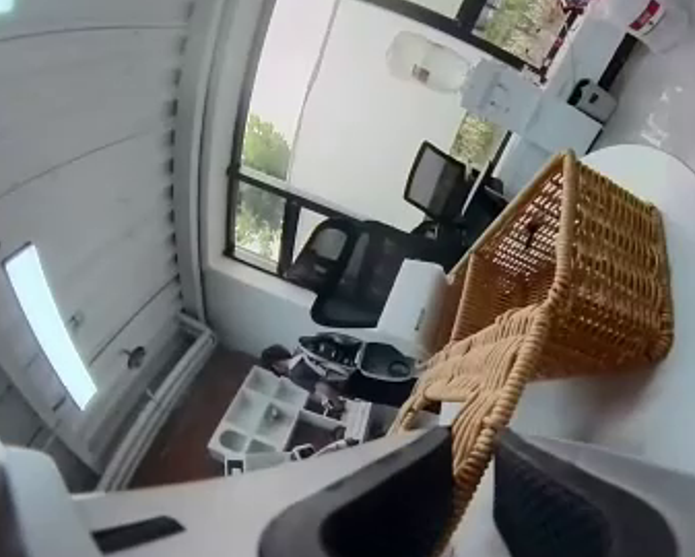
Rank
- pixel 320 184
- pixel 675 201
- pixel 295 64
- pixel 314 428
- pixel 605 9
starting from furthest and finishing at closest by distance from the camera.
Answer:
pixel 314 428
pixel 320 184
pixel 295 64
pixel 605 9
pixel 675 201

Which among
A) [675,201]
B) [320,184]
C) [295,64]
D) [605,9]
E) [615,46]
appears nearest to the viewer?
[675,201]

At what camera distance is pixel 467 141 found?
86.16 inches

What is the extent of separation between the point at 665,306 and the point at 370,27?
265.7 cm

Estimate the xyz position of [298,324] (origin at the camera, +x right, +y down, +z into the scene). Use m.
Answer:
(-0.535, 0.489, 3.481)

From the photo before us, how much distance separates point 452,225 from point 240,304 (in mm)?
2521

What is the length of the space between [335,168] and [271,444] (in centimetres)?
263.0

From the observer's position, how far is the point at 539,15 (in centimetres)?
148.2

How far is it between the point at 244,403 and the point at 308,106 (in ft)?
9.54

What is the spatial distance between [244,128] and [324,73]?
2.987 feet

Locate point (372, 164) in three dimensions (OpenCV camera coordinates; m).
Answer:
(0.170, -0.956, 2.577)

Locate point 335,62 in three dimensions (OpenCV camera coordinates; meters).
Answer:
(-0.203, -1.655, 2.251)

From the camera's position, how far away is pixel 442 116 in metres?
2.16

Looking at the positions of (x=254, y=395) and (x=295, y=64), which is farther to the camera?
(x=254, y=395)

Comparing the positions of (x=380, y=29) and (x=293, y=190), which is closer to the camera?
(x=380, y=29)

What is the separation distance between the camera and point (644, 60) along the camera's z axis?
37.84 inches

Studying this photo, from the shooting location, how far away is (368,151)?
253.4cm

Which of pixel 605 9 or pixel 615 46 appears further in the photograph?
pixel 615 46

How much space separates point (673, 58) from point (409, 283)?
5.826 feet

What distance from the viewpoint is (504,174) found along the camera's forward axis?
73.25 inches

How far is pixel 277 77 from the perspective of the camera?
2.48 meters

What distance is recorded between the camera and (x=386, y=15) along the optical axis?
191.8 cm

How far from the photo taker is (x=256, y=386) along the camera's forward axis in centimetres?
352.5
